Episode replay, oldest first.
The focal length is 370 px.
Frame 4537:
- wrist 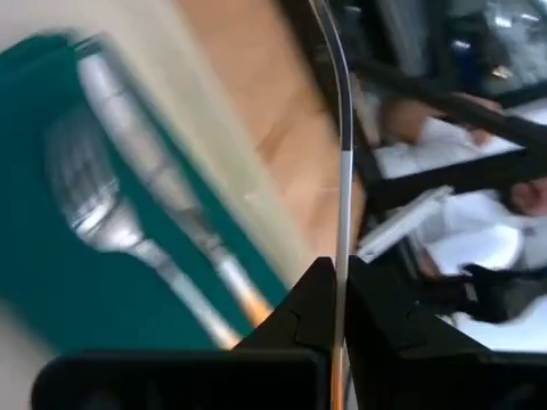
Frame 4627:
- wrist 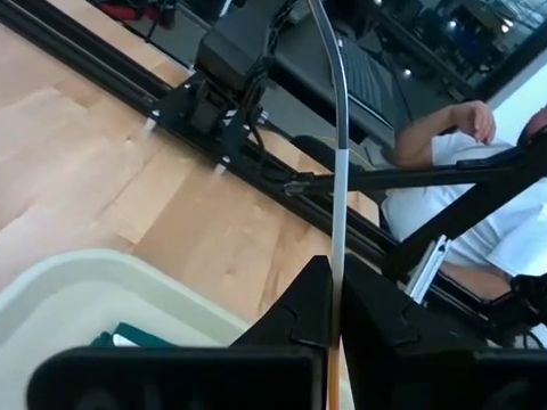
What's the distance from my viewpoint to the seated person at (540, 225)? About 0.888 m.
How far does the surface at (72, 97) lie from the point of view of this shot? It's 0.447 m away.
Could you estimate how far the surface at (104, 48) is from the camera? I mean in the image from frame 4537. I'd estimate 0.194 m.
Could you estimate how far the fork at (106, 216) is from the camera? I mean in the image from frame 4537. The camera is 0.166 m from the fork at (106, 216).
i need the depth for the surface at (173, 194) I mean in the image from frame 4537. Estimated at 0.203 m.
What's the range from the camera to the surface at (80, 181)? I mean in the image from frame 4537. It's about 0.157 m away.
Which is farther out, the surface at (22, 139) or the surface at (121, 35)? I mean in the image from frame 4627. The surface at (121, 35) is deeper.
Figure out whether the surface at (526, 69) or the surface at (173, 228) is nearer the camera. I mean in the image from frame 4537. Looks like the surface at (173, 228).
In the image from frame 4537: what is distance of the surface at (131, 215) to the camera The depth is 0.177 m.
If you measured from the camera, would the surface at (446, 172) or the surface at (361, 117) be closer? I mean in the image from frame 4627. The surface at (446, 172) is closest.
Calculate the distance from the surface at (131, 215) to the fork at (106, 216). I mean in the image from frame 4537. My estimate is 0.013 m.
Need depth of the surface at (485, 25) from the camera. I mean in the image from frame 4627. It's about 2.849 m away.
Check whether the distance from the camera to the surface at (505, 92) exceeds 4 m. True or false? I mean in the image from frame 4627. False
